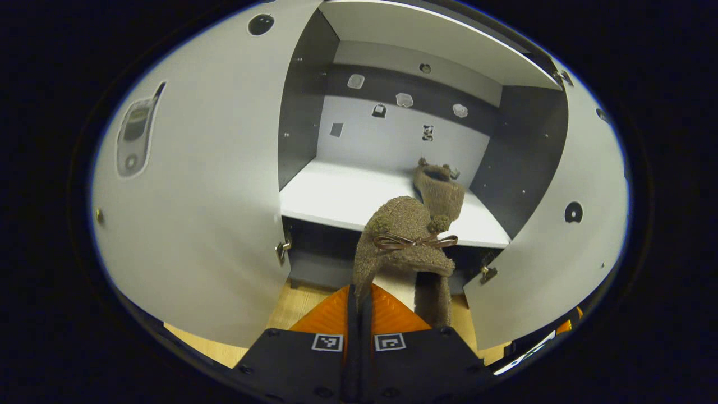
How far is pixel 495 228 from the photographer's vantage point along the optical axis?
0.39 metres

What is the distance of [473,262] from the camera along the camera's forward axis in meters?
0.52

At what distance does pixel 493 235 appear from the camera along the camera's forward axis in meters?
0.36

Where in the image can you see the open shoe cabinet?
(387,55)

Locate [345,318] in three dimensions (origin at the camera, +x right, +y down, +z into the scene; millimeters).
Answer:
(-7, 72, 82)

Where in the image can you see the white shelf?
(336, 196)

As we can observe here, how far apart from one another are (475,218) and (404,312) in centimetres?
45.1

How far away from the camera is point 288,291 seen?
0.48 m

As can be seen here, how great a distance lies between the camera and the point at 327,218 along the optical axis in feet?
1.07

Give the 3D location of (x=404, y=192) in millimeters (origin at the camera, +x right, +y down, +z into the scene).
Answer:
(123, -39, 470)

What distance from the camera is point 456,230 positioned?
34.8 cm

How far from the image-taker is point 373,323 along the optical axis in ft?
0.26

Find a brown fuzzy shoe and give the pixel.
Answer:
(407,242)

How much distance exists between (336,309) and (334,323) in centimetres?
1.7

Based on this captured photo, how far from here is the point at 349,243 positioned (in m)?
0.54
